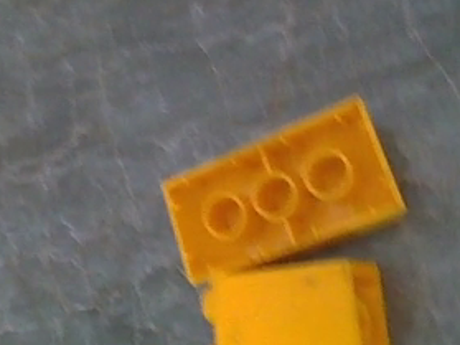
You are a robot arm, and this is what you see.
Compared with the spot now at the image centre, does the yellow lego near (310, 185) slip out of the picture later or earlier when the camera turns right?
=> later
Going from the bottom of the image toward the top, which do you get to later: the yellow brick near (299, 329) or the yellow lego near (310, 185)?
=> the yellow lego
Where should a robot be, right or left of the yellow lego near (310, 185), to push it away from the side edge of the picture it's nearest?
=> right
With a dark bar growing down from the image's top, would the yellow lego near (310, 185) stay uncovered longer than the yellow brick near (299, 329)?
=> no
